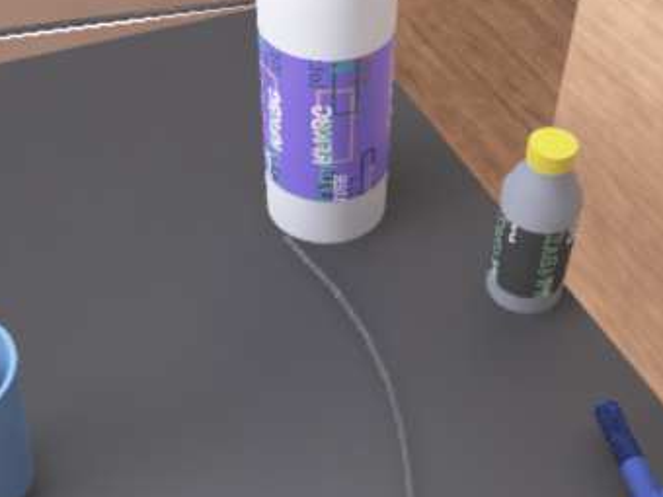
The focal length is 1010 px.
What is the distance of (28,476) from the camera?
1.908ft

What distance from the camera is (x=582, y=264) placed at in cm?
128.9

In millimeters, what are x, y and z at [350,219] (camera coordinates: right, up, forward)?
(13, 21, 722)

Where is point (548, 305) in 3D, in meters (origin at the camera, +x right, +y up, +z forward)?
(0.150, -0.039, 0.686)

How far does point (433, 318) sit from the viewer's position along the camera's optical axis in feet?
2.24

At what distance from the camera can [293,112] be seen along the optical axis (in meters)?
0.66

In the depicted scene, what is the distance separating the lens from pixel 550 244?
0.64 meters

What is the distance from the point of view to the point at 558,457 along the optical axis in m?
0.60

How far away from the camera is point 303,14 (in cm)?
60.6

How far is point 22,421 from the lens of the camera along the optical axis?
55.1cm

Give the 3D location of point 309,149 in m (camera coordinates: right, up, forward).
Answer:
(-0.014, 0.066, 0.675)

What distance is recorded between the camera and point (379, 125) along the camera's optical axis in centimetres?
68.1
